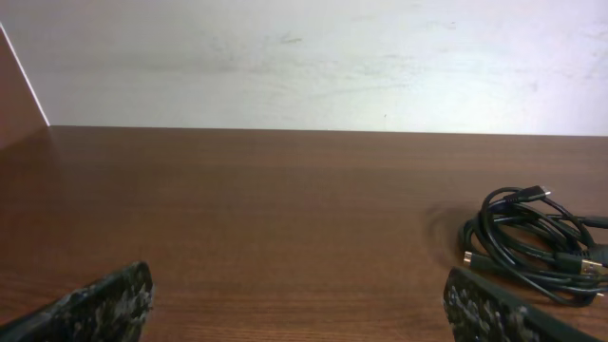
Input: ok so the point at (587, 314) and the point at (516, 79), which one is further away from the camera in this shot
Output: It would be the point at (516, 79).
Input: At what distance from the camera does the point at (221, 125) appear?
Output: Approximately 63.9 centimeters.
Input: Which has more distance from the camera: the point at (224, 300) or the point at (519, 326)?
Output: The point at (224, 300), by depth.
